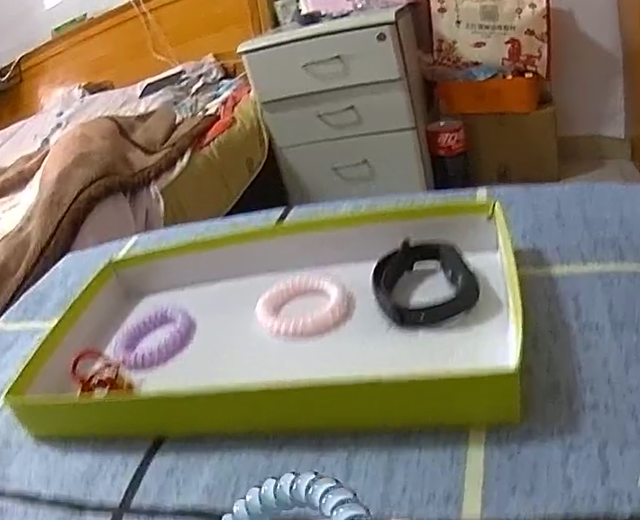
Which has more distance from the camera: the spot at pixel x=57, y=50 or the spot at pixel x=421, y=104? Answer in JSON.
=> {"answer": "spot at pixel x=57, y=50"}
Let me check the distance from the spot at pixel x=588, y=360 to the spot at pixel x=41, y=73. [meters] Answer in JSON.
=> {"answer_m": 2.3}
quick check: the spot at pixel x=41, y=73 or the spot at pixel x=160, y=428 closer to cam? Answer in JSON.
=> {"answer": "spot at pixel x=160, y=428"}
How long would a straight line from the spot at pixel x=421, y=104 to the spot at pixel x=57, y=50 be (meters)? Answer in JSON.
=> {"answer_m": 1.4}
